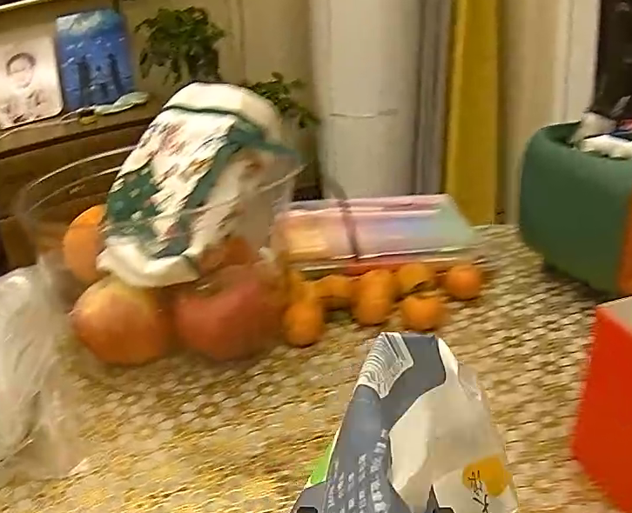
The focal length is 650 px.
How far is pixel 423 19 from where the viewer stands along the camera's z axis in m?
1.614

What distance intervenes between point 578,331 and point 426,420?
1.441ft

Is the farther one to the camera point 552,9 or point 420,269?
point 552,9

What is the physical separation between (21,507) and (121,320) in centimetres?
16.3

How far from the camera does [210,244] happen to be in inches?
18.47

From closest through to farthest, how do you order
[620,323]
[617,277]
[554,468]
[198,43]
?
[620,323], [554,468], [617,277], [198,43]

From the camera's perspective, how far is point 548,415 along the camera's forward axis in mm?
423

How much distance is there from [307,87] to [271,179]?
137.7cm

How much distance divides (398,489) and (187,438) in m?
0.336

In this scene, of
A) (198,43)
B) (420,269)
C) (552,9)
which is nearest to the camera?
(420,269)

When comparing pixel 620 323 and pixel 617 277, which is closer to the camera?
pixel 620 323

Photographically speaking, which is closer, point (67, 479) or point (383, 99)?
point (67, 479)

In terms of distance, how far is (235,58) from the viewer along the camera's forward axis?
1758 millimetres

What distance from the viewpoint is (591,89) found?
60.73 inches

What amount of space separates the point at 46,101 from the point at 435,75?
1047 mm

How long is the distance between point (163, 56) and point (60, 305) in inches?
51.52

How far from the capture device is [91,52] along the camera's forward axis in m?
1.711

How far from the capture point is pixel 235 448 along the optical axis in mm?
414

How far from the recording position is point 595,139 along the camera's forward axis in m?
0.532

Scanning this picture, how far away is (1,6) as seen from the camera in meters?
1.510

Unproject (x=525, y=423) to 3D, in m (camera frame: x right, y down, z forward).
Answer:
(0.142, 0.112, 0.417)

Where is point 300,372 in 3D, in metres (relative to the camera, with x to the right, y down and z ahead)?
(-0.012, 0.088, 0.492)

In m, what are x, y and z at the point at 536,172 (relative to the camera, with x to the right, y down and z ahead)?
(0.201, -0.082, 0.577)
